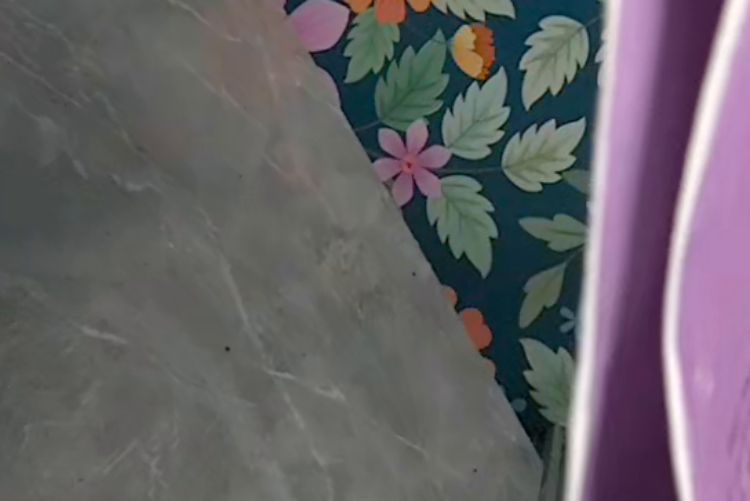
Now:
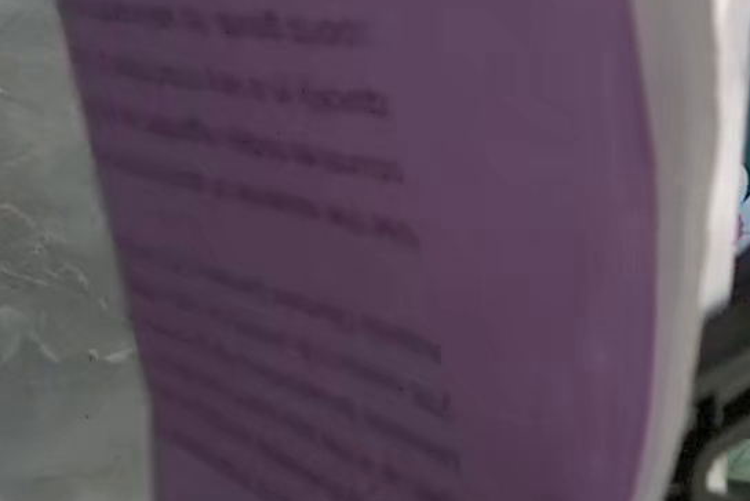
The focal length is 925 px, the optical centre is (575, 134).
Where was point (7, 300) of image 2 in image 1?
[47, 111]
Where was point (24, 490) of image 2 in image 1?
[52, 282]
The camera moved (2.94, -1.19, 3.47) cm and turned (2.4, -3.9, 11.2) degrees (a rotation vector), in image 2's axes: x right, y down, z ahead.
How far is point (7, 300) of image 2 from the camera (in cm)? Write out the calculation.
Match in image 1: (47, 111)
Lens distortion: small, but non-square pixels can throw off triangulation
Estimated depth ≈ 33.0 cm
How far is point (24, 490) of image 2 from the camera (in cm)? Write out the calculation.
Match in image 1: (52, 282)
Lens distortion: small, but non-square pixels can throw off triangulation
Estimated depth ≈ 28.8 cm
